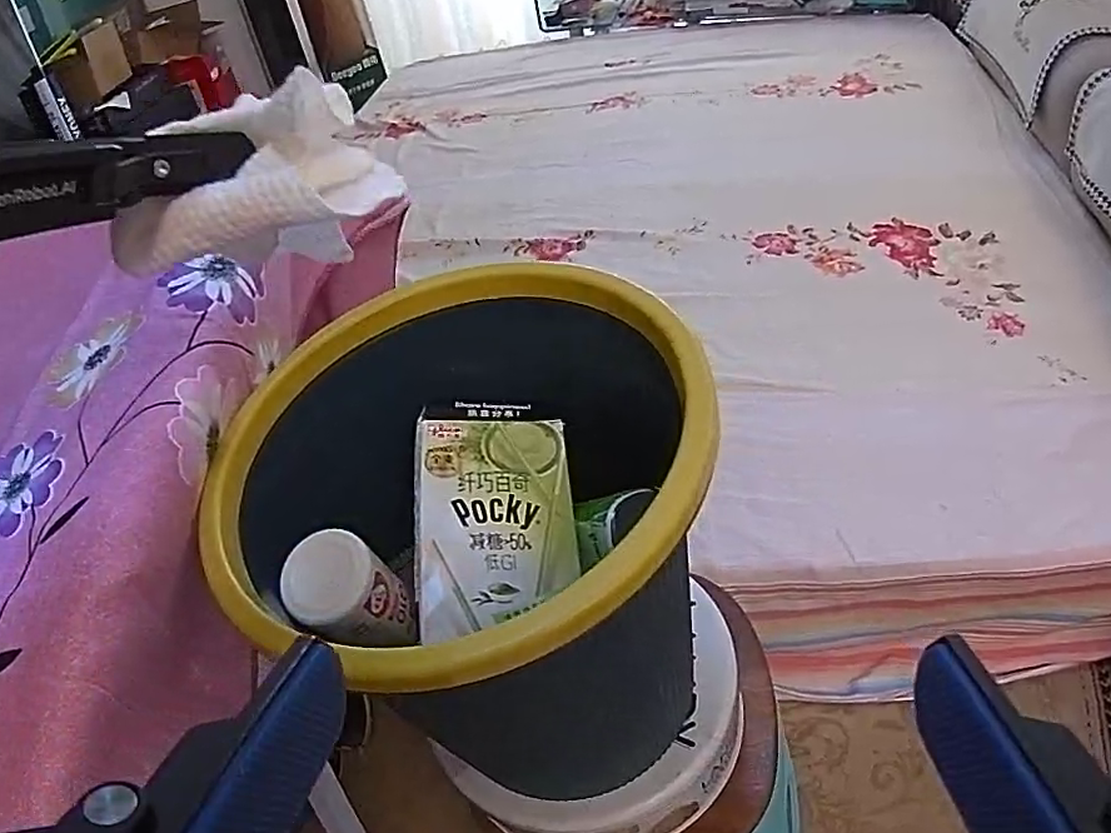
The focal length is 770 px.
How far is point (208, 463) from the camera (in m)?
0.314
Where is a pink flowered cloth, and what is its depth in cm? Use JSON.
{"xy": [48, 499], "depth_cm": 26.2}
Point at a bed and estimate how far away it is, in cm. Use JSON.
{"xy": [823, 249], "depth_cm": 116.4}
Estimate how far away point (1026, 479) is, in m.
0.792
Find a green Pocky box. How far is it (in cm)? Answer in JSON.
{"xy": [498, 524], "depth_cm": 36.2}
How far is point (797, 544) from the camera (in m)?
0.789
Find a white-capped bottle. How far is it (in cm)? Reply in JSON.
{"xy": [335, 580], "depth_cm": 30.8}
